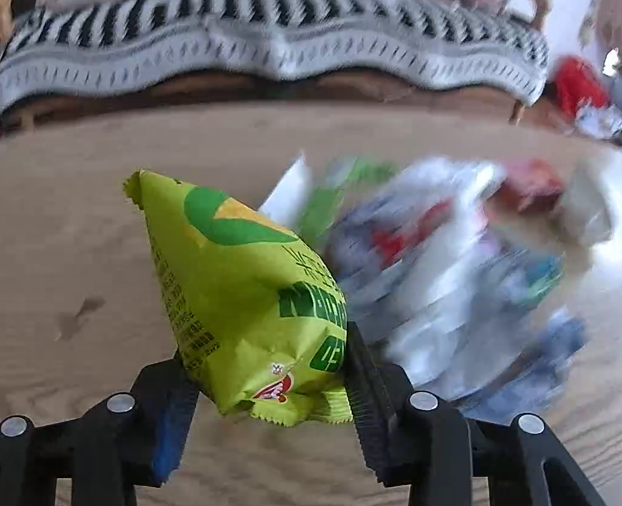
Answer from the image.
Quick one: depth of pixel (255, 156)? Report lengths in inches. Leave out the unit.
13.7

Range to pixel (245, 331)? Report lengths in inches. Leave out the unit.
3.3

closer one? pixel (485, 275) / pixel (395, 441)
pixel (395, 441)

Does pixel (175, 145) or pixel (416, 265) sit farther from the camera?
pixel (175, 145)

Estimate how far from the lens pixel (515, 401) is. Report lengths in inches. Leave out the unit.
7.4

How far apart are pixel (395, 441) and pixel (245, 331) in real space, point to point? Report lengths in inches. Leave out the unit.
1.7

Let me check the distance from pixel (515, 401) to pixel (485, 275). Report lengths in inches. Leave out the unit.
3.3

